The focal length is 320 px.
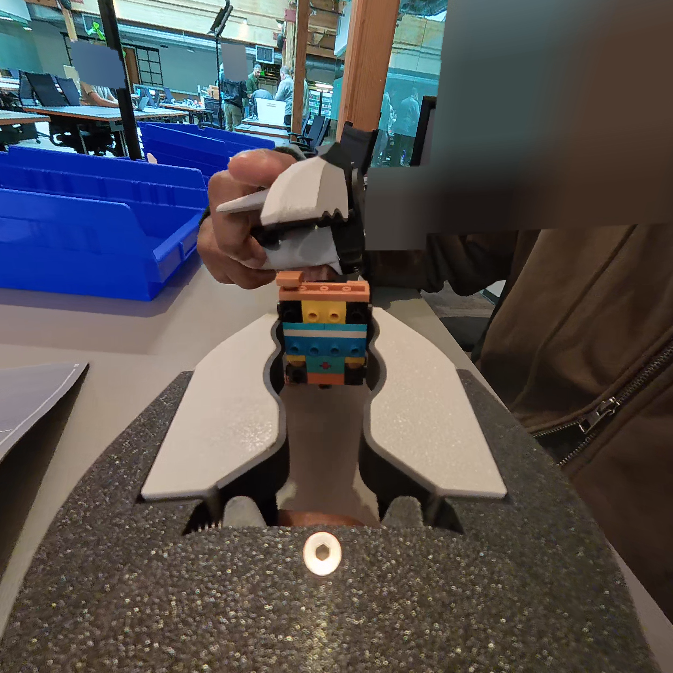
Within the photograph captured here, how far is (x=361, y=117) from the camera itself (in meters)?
1.559

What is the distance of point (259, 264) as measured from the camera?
0.207 meters

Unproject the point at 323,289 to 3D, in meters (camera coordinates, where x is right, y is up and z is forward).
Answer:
(-0.005, 0.017, 0.112)

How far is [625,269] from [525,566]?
26.6 cm

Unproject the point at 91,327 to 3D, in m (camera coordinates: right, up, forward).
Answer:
(-0.229, 0.009, 0.286)

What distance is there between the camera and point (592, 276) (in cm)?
25.4

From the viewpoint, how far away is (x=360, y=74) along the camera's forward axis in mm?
1462

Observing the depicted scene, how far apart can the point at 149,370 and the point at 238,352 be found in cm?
20.0

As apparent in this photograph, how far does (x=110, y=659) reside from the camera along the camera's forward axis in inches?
1.53

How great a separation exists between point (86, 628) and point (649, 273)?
31.5 centimetres

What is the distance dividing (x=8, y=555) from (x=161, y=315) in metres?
0.216

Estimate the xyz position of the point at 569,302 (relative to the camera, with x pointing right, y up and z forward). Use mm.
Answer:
(189, 28, 267)

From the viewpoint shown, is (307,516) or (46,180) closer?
(307,516)

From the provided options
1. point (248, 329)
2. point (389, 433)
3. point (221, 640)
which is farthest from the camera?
point (248, 329)

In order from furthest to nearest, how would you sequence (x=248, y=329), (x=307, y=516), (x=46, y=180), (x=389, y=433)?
(x=46, y=180)
(x=307, y=516)
(x=248, y=329)
(x=389, y=433)

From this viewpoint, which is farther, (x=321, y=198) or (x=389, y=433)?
(x=321, y=198)

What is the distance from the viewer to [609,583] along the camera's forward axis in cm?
5.1

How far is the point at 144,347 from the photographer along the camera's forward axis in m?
0.275

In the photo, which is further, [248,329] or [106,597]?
[248,329]

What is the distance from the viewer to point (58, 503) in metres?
0.166

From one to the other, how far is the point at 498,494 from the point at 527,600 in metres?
0.019

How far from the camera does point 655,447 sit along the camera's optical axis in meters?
0.205

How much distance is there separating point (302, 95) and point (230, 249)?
19.719 feet
